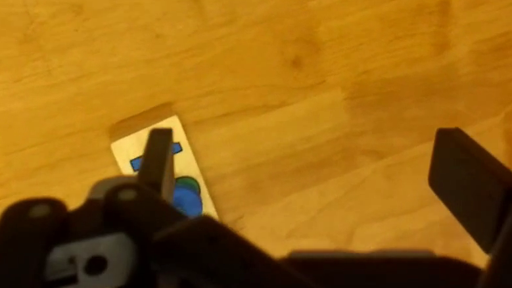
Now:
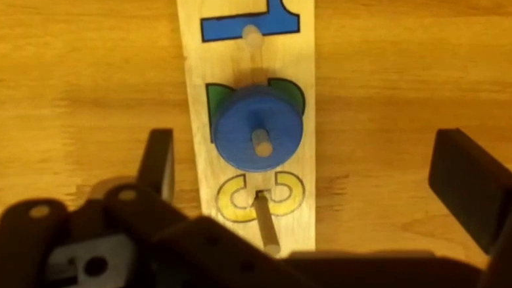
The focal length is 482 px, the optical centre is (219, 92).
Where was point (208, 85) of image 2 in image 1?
hidden
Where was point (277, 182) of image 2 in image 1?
hidden
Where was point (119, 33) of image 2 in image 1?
[89, 179]
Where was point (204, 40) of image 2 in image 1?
[135, 170]
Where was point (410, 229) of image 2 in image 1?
[292, 235]
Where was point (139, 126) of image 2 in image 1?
hidden
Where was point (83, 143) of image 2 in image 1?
hidden
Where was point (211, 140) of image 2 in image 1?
hidden
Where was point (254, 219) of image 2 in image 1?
hidden
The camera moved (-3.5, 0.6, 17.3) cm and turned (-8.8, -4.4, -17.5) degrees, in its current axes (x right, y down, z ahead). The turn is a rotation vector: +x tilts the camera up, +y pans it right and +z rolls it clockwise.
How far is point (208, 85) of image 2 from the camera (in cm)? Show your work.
Match in image 1: hidden, so can't triangulate
Estimated depth ~ 19.7 cm
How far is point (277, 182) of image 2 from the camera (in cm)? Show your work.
Match in image 1: hidden, so can't triangulate
Estimated depth ~ 21.6 cm
